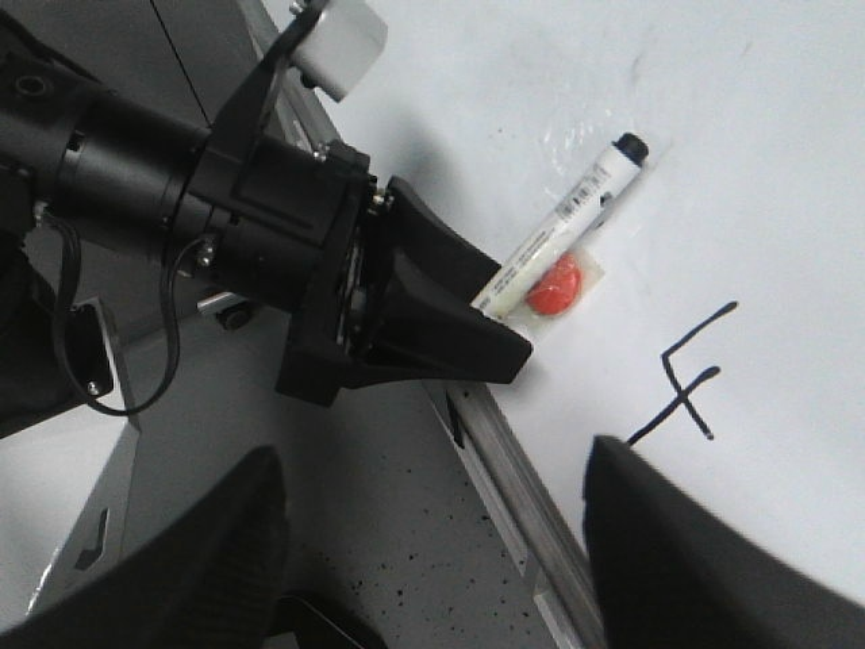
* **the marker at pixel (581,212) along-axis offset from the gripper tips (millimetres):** 176
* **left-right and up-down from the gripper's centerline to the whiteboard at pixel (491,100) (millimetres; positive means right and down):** +30, -52
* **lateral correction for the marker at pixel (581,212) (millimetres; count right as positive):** +62
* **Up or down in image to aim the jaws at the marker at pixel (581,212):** up
